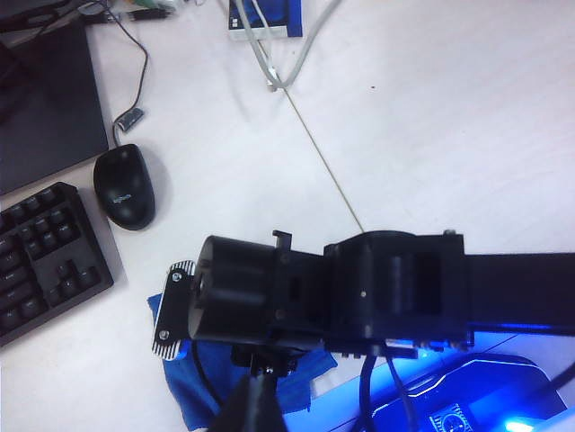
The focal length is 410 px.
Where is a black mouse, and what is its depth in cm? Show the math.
Pixel: (122, 184)
Edges: (111, 149), (136, 229)
Span in pixels = √((136 − 111)² + (229 − 149)²) = 84 px
Real span ≈ 10.5 cm
Depth = focal length × real span ÷ span in pixels = 410 × 10.5 ÷ 84 = 51.2 cm
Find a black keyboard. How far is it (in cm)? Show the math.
Pixel: (52, 265)
Edges: (8, 209), (61, 313)
Span in pixels = √((61 − 8)² + (313 − 209)²) = 117 px
Real span ≈ 13.4 cm
Depth = focal length × real span ÷ span in pixels = 410 × 13.4 ÷ 117 = 47.0 cm
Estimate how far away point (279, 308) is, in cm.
22.2
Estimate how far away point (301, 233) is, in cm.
46.8
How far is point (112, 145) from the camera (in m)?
0.53
